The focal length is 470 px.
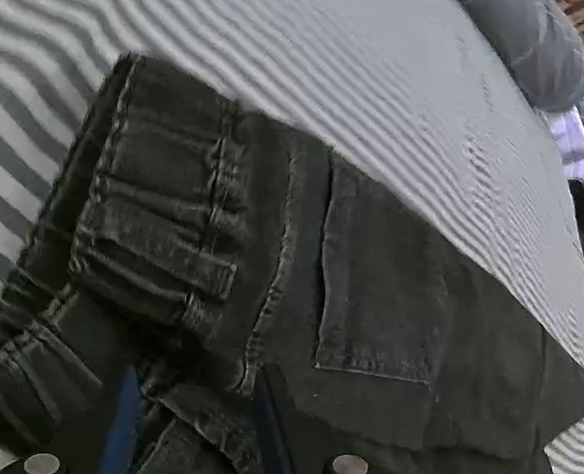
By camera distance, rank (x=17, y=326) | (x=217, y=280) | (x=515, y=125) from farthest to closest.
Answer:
1. (x=515, y=125)
2. (x=217, y=280)
3. (x=17, y=326)

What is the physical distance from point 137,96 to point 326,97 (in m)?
0.16

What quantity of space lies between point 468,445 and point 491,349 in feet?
0.30

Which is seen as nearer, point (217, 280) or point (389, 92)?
point (217, 280)

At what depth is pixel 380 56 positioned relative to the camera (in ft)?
1.34

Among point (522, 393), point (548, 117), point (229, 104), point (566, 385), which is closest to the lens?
point (229, 104)

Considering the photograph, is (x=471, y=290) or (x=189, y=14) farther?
(x=471, y=290)

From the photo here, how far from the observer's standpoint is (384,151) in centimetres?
34.3

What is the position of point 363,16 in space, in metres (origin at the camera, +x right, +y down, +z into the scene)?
(0.077, -0.211, 0.421)

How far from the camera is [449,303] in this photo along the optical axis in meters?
0.34

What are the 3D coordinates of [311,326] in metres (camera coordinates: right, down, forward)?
(0.010, 0.042, 0.221)

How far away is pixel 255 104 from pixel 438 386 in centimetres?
21.7

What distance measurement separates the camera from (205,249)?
0.608ft

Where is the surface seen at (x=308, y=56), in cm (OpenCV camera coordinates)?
(1.6, -12.6, 31.5)

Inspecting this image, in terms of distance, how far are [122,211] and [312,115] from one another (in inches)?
6.39

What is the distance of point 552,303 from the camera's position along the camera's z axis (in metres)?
0.60

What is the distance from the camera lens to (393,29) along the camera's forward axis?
47.0 cm

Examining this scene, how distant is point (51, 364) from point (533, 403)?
47.4cm

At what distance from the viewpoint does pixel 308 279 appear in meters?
0.23

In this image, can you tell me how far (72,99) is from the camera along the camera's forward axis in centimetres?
17.3

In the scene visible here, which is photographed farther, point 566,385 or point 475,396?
point 566,385

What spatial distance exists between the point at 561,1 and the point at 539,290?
11.609 ft

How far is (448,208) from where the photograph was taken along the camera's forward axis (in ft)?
1.30
